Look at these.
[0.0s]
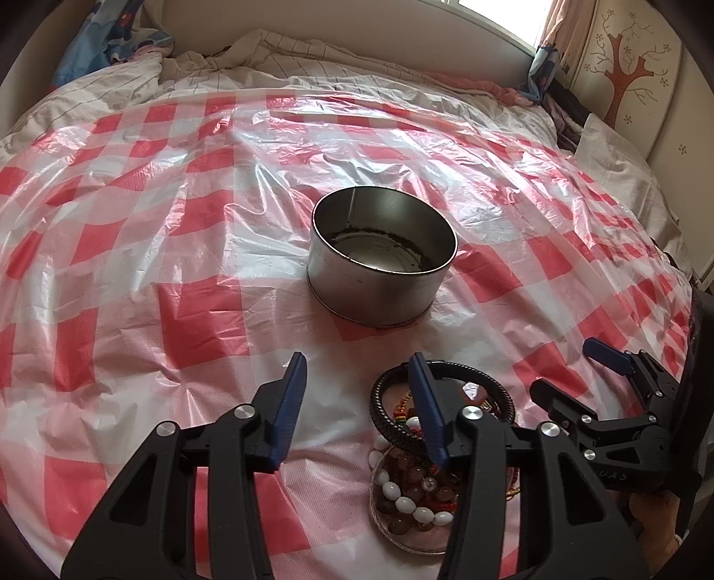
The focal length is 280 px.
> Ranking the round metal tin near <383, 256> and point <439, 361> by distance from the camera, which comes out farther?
the round metal tin near <383, 256>
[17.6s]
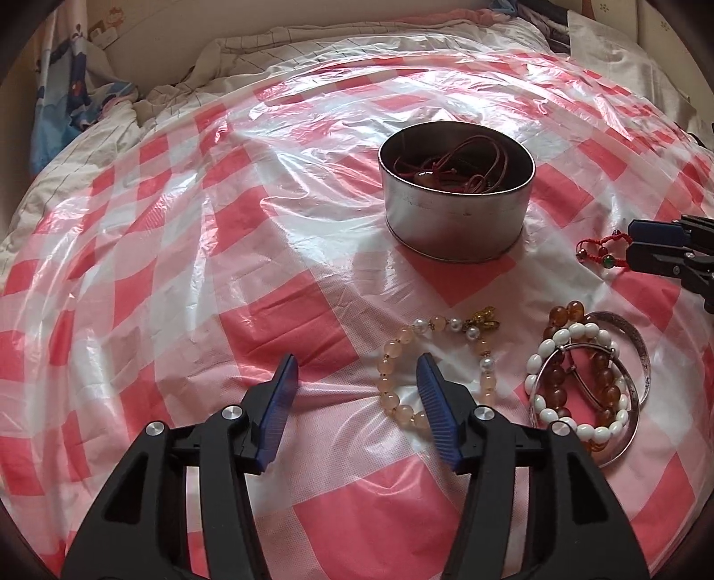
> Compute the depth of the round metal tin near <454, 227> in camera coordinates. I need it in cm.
13.2 centimeters
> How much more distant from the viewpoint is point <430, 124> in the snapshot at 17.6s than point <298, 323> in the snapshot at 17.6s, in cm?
3.7 centimeters
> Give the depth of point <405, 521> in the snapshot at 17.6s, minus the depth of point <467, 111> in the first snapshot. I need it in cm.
-55.4 centimeters
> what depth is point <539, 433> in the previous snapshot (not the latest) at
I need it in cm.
6.0 centimeters
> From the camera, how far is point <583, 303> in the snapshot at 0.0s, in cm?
21.3 centimeters
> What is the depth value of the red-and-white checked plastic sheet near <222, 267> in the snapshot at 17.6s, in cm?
16.0 centimeters
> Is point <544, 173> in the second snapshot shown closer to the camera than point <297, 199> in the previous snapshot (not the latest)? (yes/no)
yes
